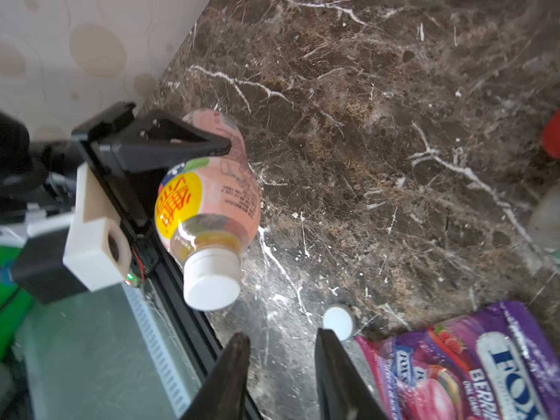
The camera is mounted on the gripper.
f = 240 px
Is the point at <494, 203> or is the point at <246, 99> the farther one from the camera? Answer: point at <246, 99>
How far does the point at <37, 19> lie from the point of view of this shot (centimetres)? Answer: 45.2
Estimate how far from the lens the point at <368, 135> is. (in centimetres) Answer: 32.9
How far off is the point at <37, 19> from the point at <428, 275> (centimetres)? Answer: 77.7
